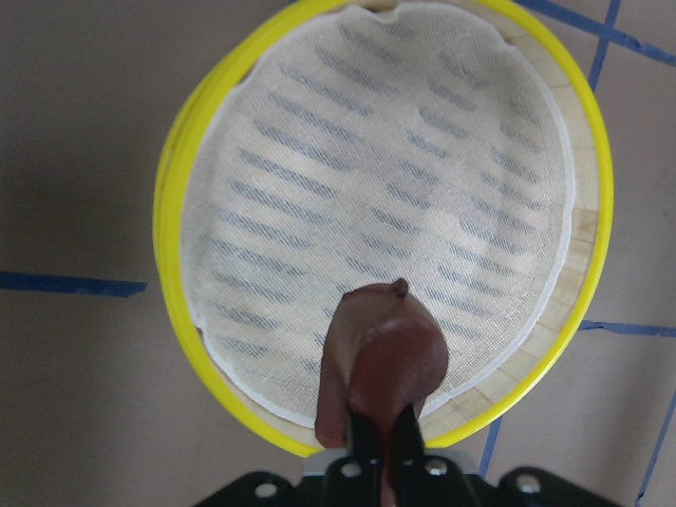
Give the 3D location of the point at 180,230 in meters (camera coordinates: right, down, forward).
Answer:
(-0.066, -0.010, 0.200)

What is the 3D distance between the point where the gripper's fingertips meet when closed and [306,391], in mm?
91

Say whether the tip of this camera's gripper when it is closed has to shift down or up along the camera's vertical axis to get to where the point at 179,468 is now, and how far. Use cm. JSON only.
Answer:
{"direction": "down", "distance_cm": 8.8}

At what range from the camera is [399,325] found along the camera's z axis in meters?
0.142

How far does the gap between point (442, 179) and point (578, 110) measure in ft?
0.243

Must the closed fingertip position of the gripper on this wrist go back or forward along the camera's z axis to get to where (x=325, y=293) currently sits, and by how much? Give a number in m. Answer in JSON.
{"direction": "forward", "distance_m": 0.084}

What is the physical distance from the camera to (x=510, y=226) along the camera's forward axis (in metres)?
0.276

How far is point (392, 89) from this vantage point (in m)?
0.231

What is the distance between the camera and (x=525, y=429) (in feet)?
1.466

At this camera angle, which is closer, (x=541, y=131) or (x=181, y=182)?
(x=181, y=182)

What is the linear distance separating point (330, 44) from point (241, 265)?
106mm

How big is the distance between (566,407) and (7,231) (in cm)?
46.5

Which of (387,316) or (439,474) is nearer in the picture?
(439,474)

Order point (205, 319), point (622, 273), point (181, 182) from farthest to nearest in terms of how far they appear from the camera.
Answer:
point (622, 273)
point (205, 319)
point (181, 182)

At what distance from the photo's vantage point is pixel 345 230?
242mm

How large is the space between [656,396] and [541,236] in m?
0.348

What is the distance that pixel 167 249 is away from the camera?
0.188 m

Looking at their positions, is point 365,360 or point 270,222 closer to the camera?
point 365,360

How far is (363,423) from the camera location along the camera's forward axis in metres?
0.139

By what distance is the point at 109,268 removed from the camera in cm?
28.8

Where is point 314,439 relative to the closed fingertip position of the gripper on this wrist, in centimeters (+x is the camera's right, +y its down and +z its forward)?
(-2.5, 3.0, 7.2)

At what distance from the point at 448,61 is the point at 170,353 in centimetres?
23.7

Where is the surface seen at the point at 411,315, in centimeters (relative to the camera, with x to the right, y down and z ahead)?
(2.1, 1.8, 14.5)

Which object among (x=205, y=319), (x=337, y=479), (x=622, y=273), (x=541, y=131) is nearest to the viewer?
(x=337, y=479)

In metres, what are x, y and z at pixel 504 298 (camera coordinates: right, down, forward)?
(0.095, 0.025, 0.284)

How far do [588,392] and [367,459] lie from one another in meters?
0.424

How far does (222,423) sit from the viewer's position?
337mm
